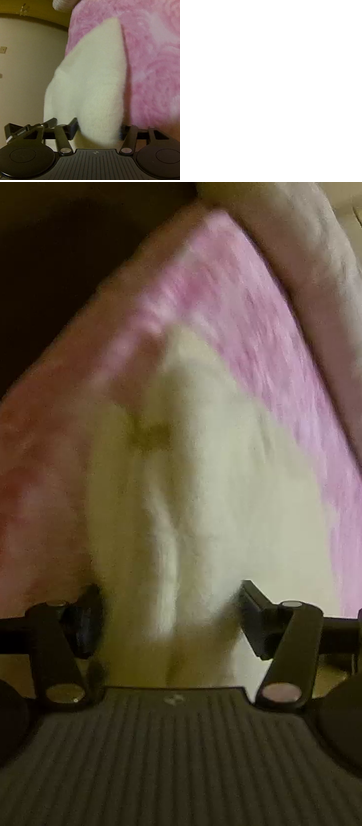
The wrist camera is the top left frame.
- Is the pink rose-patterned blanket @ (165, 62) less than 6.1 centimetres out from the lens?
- No.
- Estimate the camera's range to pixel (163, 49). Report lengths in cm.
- 11.3 centimetres.
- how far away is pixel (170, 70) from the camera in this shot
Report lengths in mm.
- 104 millimetres.
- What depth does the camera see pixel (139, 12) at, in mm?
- 146 millimetres.
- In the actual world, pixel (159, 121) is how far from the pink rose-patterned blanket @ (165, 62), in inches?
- 3.1 inches.
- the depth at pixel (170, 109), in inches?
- 3.8 inches.
